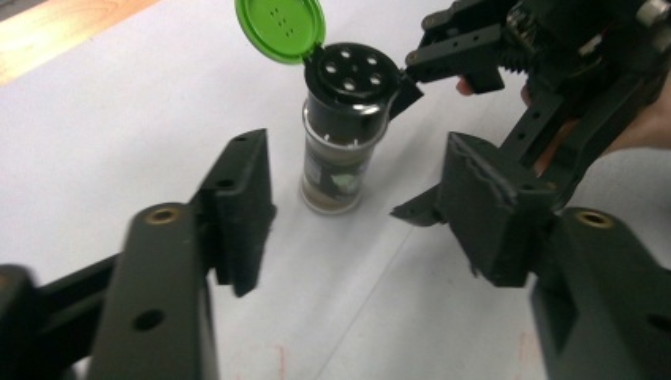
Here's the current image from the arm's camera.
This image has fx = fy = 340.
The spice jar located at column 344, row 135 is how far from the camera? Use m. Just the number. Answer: 0.152
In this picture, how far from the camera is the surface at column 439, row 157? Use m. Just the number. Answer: 0.258
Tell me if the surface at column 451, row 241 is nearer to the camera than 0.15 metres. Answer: no
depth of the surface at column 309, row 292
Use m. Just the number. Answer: 0.201
